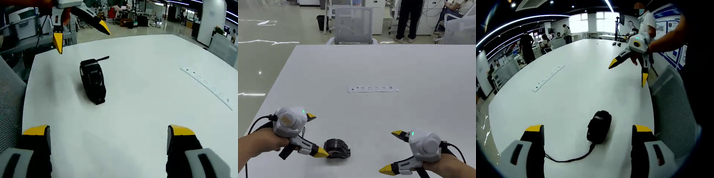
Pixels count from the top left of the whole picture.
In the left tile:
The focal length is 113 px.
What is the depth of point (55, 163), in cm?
13.7
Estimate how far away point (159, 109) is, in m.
0.249
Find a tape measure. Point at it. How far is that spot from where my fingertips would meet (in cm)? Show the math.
Where the fingertips would meet: pixel (112, 125), depth ≈ 12.5 cm
Tape measure: pixel (93, 79), depth ≈ 24.7 cm
Ahead = object depth - fingertip depth = 24.7 - 12.5 = 12.2 cm
Right of the fingertips ≈ -4.1 cm
Down from the fingertips ≈ -5.0 cm
Straight-line distance = sqrt(ahead^2 + right^2 + down^2) = sqrt(12.2^2 + (-4.1)^2 + (-5.0)^2) = 13.8 cm
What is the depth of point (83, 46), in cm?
58.9
